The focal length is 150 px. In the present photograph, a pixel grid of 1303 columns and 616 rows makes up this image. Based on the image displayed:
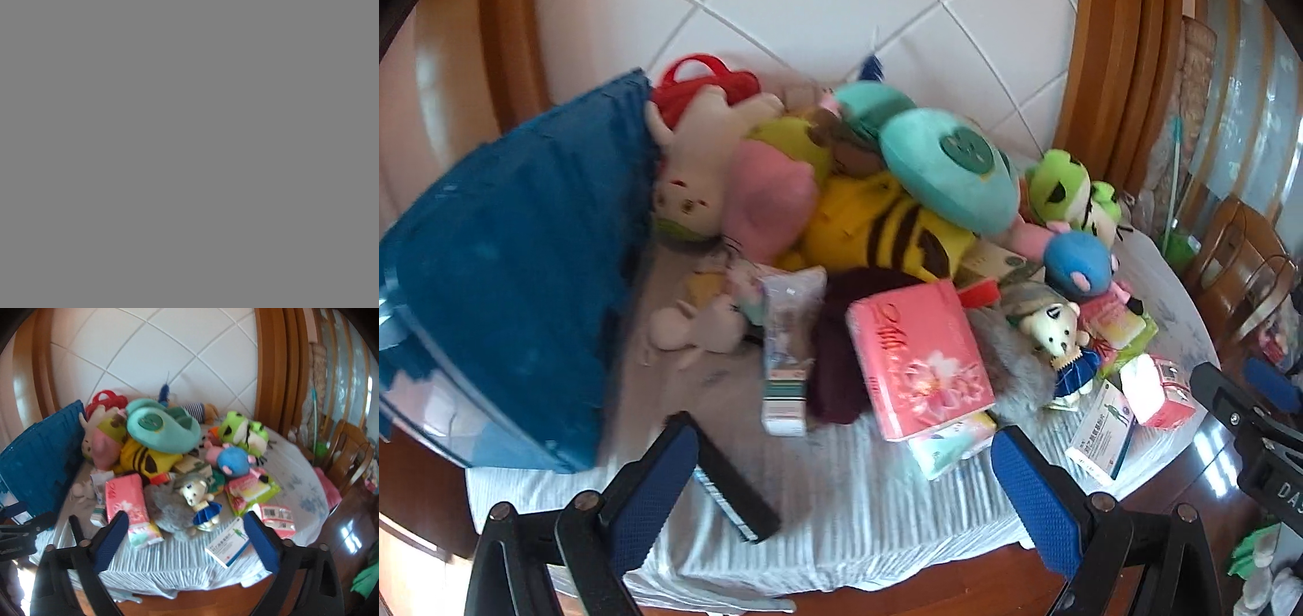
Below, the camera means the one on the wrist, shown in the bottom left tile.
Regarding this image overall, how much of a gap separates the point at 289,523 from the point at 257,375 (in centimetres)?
106.1

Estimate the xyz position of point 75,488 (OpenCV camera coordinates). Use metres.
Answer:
(-0.412, 0.067, 0.419)

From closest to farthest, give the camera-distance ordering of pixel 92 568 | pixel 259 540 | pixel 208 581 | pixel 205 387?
pixel 92 568 < pixel 259 540 < pixel 208 581 < pixel 205 387

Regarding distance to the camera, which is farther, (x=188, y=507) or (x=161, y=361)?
(x=161, y=361)

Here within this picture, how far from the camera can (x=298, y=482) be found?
1.424ft

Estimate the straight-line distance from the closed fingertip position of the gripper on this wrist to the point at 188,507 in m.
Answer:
0.200

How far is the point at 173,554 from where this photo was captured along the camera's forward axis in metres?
0.295

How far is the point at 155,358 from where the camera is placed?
0.706 meters

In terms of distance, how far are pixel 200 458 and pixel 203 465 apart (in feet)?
0.468

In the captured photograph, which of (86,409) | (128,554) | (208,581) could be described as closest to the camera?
(128,554)

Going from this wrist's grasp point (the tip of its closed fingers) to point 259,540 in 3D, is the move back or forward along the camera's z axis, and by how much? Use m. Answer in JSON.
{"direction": "back", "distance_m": 0.049}

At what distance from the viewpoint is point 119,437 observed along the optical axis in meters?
0.438

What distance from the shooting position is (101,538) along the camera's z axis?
0.228ft

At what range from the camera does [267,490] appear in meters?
0.365

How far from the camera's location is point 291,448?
0.599m

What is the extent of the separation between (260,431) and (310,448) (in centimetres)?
112.9

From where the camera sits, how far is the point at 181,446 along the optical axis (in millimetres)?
392

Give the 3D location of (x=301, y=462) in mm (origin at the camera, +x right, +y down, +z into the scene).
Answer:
(531, -33, 518)

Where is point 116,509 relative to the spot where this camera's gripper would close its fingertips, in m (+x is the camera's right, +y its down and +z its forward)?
(-0.152, 0.049, 0.150)

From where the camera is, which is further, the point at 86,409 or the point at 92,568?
the point at 86,409

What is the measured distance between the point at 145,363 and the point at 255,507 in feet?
3.164

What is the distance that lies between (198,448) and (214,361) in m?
0.656

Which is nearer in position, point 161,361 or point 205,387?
point 161,361

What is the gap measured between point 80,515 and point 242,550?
0.488 meters

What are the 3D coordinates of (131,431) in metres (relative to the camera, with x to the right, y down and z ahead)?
(-0.141, -0.098, 0.345)

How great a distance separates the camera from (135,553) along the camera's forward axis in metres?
0.294

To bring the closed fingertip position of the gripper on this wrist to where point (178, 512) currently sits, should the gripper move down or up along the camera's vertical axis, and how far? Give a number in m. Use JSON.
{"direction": "down", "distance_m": 0.053}
